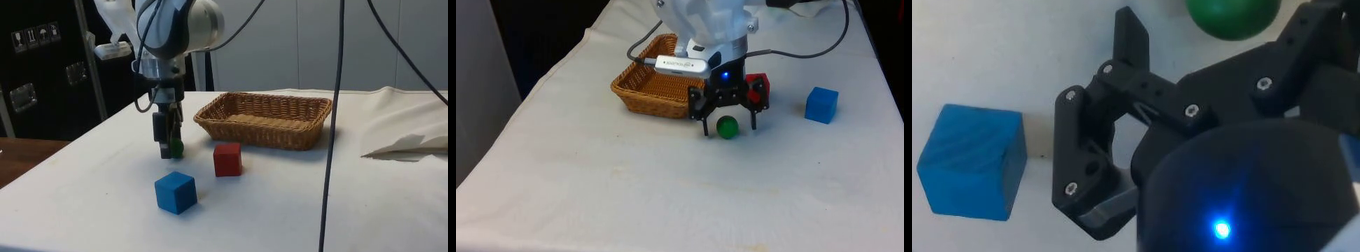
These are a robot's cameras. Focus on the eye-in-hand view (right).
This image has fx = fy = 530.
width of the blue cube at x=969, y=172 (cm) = 6.8
